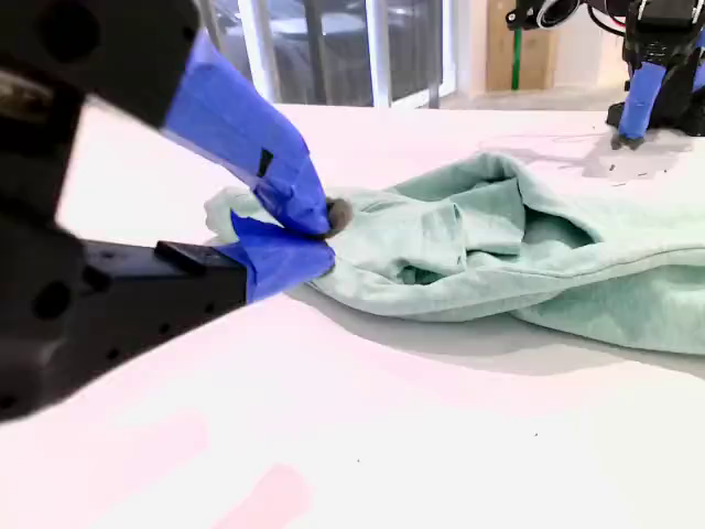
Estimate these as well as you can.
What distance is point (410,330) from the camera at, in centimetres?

Somewhere near 19.7 cm.

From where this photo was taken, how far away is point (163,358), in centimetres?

The camera is 19.0 cm from point (163,358).

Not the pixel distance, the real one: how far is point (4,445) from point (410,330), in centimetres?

Approximately 14.2 cm.

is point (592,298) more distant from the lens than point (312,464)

Yes

